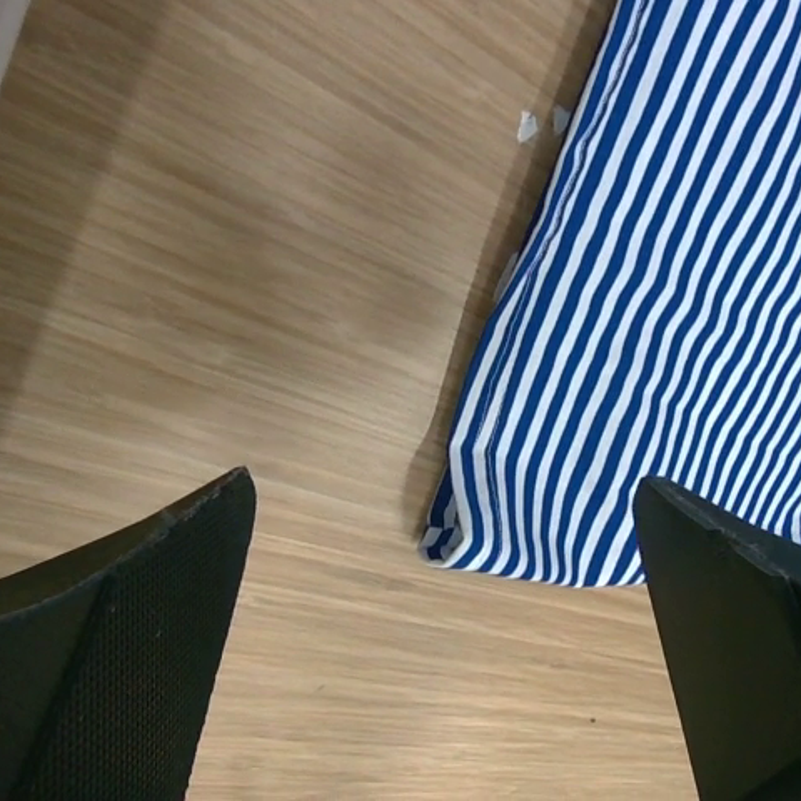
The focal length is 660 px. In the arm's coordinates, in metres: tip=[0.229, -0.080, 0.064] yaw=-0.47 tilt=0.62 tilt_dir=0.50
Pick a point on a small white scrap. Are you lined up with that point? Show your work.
Small white scrap: at (526, 129)
Spot straight below the gripper: (382, 404)
Error right in the image ≈ 0.042 m
Error up in the image ≈ 0.076 m
Image right, in the arm's axes = (cos(yaw), sin(yaw)) = (cos(-0.47), sin(-0.47)) = (0.892, -0.453)
Image up, in the arm's axes = (-sin(yaw), cos(yaw)) = (0.453, 0.892)
Move = error right * image right + error up * image up = 0.042 * (0.892, -0.453) + 0.076 * (0.453, 0.892) = (0.072, 0.049) m
Target = tip + move = (0.229, -0.080) + (0.072, 0.049) = (0.301, -0.031) m
Length of the move = sqrt(0.072^2 + 0.049^2) = 0.087 m
Lined up (within 0.02 m)? 0.087 >= 0.02, so no
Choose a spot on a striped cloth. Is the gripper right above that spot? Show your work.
Striped cloth: at (741, 316)
Spot straight below the gripper: (382, 404)
Error right in the image ≈ 0.134 m
Error up in the image ≈ 0.015 m
Image right, in the arm's axes = (cos(yaw), sin(yaw)) = (cos(-0.47), sin(-0.47)) = (0.892, -0.453)
Image up, in the arm's axes = (-sin(yaw), cos(yaw)) = (0.453, 0.892)
Move = error right * image right + error up * image up = 0.134 * (0.892, -0.453) + 0.015 * (0.453, 0.892) = (0.126, -0.047) m
Target = tip + move = (0.229, -0.080) + (0.126, -0.047) = (0.355, -0.127) m
Length of the move = sqrt(0.126^2 + (-0.047)^2) = 0.134 m
Lined up (within 0.02 m)? 0.134 >= 0.02, so no
